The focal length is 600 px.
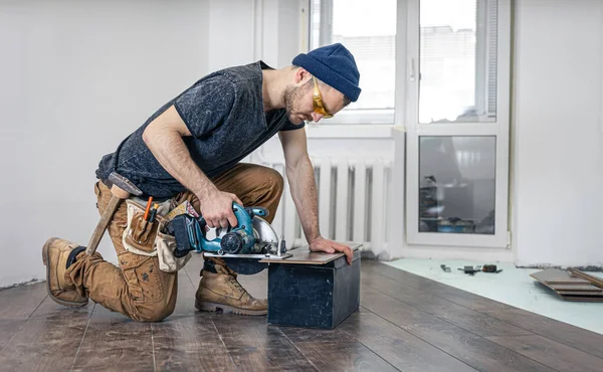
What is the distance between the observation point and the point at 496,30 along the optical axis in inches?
159

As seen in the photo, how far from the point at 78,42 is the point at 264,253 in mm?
1724

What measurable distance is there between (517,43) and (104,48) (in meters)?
2.56

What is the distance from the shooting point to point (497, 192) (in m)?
4.04

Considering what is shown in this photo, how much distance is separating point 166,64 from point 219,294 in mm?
1903

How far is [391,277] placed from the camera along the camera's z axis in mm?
3195

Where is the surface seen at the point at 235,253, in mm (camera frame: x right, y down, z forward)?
(-204, 210, 1857)

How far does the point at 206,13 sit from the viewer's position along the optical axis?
13.3ft

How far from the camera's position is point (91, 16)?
10.0 feet

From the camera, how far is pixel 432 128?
13.6ft

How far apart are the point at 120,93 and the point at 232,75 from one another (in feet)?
5.17

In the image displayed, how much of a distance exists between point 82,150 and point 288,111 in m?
1.49

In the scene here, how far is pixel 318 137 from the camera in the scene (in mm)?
4129

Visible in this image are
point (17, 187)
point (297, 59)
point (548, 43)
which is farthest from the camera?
point (548, 43)

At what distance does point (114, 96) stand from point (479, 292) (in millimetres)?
2125

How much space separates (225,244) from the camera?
5.98 feet

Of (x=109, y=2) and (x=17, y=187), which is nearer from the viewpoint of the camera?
(x=17, y=187)

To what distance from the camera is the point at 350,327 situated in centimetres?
199

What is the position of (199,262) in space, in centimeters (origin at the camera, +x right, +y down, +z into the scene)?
(-62, 47, 366)

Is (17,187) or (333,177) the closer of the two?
(17,187)

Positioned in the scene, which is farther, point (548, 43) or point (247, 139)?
point (548, 43)

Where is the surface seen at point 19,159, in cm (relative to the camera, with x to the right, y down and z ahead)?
(-126, -12, 268)

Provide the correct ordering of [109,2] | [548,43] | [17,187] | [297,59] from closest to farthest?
[297,59] < [17,187] < [109,2] < [548,43]
